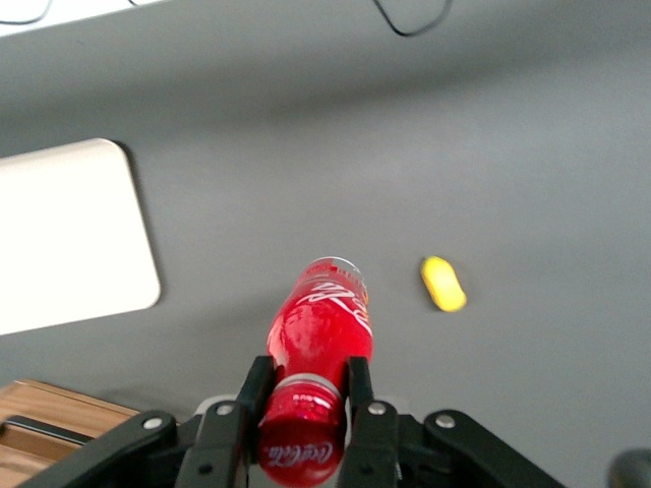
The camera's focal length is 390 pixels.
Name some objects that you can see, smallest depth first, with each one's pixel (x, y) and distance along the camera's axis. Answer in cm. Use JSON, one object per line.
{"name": "wooden box", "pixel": [23, 453], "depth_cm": 52.4}
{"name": "yellow foam earplug", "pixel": [439, 279], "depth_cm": 55.6}

